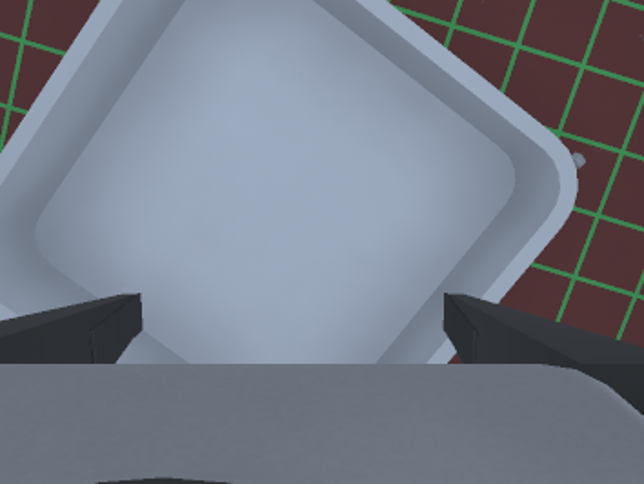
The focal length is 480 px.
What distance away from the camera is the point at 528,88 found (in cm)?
19.9

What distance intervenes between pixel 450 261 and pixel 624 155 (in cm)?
8.7

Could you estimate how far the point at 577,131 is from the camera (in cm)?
20.2

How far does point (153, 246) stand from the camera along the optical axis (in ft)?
0.700

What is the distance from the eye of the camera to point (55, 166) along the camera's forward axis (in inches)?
7.61

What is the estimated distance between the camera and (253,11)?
193 millimetres

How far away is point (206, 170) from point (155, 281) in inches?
2.17

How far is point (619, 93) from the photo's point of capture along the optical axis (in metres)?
0.199

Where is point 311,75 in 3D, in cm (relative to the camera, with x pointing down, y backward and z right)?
(-7.0, -19.7, -0.4)

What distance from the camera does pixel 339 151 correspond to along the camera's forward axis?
203mm

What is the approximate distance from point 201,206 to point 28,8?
0.110 meters

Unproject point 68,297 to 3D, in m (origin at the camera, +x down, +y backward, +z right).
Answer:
(0.023, -0.205, -0.107)

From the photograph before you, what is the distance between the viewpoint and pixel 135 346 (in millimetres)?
208

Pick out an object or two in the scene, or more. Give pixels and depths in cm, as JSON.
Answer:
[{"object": "tray", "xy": [261, 161], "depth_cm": 20.5}]
